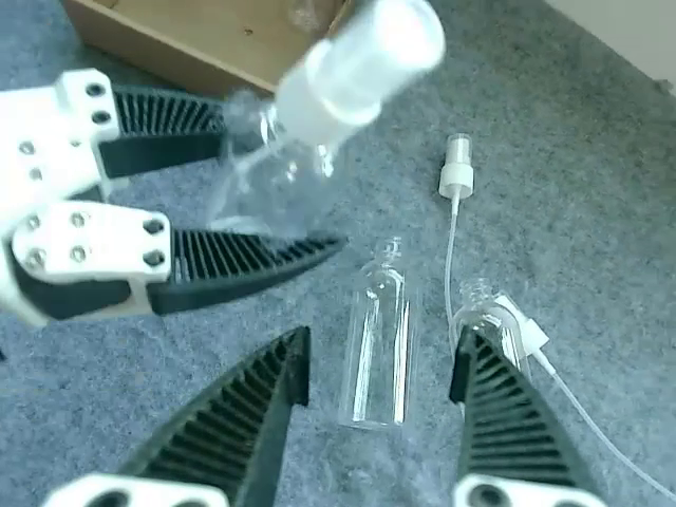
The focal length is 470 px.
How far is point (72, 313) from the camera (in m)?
0.132
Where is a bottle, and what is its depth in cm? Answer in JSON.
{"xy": [378, 374], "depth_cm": 28.4}
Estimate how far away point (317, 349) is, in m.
0.283
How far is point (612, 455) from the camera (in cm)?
29.1
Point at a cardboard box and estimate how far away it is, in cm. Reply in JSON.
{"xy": [167, 41], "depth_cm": 28.8}
